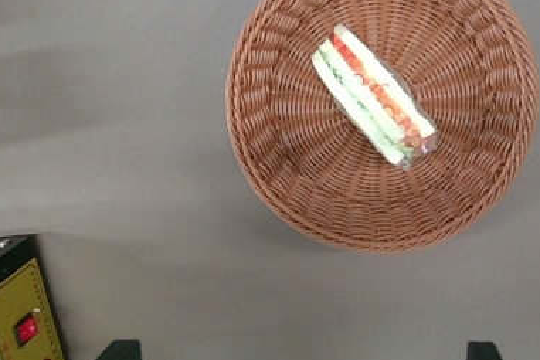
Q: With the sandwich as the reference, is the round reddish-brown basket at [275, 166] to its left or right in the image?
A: left
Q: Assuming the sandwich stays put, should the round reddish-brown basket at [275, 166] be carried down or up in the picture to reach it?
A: up
